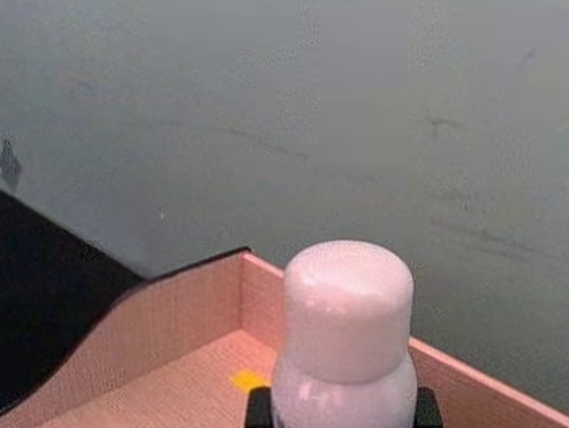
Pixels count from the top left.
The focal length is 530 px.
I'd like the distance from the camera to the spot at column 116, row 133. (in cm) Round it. About 54cm.
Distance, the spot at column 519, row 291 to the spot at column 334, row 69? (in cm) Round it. I get 18cm.
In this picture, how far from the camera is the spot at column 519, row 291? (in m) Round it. Around 0.30m.
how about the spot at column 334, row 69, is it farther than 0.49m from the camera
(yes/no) no
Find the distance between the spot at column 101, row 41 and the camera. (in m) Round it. Somewhere near 0.52m.
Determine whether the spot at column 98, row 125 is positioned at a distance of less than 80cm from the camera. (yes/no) yes
